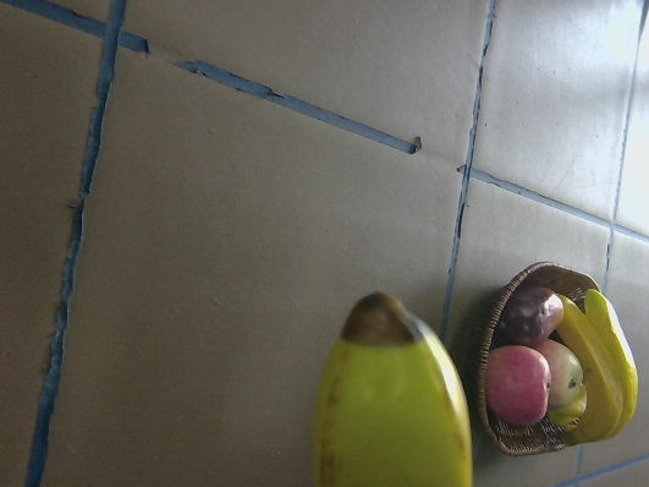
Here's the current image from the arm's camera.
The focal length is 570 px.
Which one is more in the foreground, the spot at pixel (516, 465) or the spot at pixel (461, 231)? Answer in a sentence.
Of the spot at pixel (461, 231) and the spot at pixel (516, 465), the one nearer the lens is the spot at pixel (461, 231).
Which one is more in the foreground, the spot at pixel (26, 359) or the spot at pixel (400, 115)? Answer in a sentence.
Of the spot at pixel (400, 115) and the spot at pixel (26, 359), the one nearer the lens is the spot at pixel (26, 359).
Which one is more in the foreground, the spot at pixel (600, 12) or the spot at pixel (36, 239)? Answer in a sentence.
Of the spot at pixel (36, 239) and the spot at pixel (600, 12), the one nearer the lens is the spot at pixel (36, 239).
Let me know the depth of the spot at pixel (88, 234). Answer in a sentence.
The spot at pixel (88, 234) sits 36.7 centimetres from the camera.
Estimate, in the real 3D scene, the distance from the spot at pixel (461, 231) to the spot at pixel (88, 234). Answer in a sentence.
The straight-line distance between the spot at pixel (461, 231) and the spot at pixel (88, 234) is 39.6 centimetres.
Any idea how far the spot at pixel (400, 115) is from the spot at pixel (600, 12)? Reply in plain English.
Straight-line distance, the spot at pixel (400, 115) to the spot at pixel (600, 12): 46.2 centimetres.
